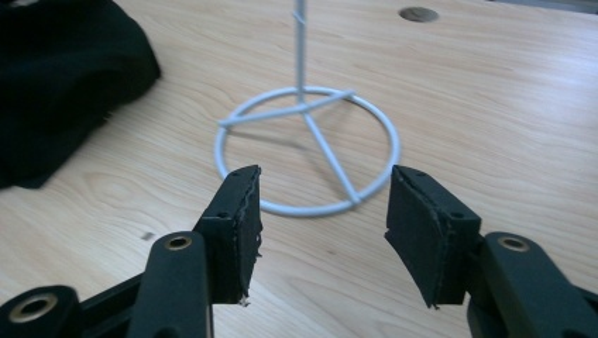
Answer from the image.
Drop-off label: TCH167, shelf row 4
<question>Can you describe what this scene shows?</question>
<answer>A pale wire stand with a round base and an upright rod is on a light wood-grain table. Two black gripper fingers reach in from the bottom of the view, one on each side. A dark, cloth-like item lies at the left, and there is a round grey disc on the surface near the top.</answer>
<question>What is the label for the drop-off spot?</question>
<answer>TCH167</answer>
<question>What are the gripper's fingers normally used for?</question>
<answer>They are used to grasp and hold objects.</answer>
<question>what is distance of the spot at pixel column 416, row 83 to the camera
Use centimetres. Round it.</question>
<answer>28 centimetres.</answer>
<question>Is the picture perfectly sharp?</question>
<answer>No, it's a little blurry.</answer>
